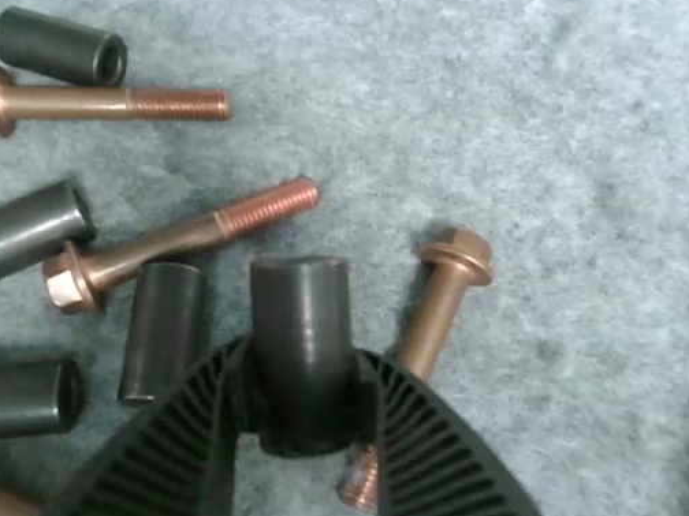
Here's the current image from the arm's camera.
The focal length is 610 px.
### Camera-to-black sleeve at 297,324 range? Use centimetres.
Roughly 11.7 cm.

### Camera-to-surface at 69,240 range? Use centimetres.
Roughly 15.4 cm.

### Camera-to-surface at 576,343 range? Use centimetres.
Roughly 16.3 cm.

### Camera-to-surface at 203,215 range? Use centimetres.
Roughly 16.5 cm.

